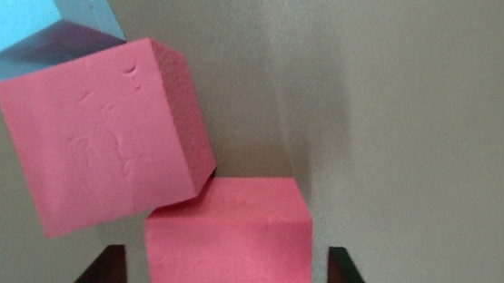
State which way the pink block at (107, 130) must move sideways for it to be horizontally centred in the photo.
(a) right
(b) left
Answer: (a) right
Imagine sliding the cube at (33, 10) to where the pink block at (107, 130) is: how far left/right, up/down and forward/back does it go, by the camera's axes?
(a) right 2 centimetres / up 4 centimetres / forward 1 centimetre
(b) right 2 centimetres / down 4 centimetres / forward 1 centimetre
(c) left 2 centimetres / up 4 centimetres / forward 1 centimetre
(d) left 2 centimetres / down 4 centimetres / forward 1 centimetre
Answer: (b) right 2 centimetres / down 4 centimetres / forward 1 centimetre
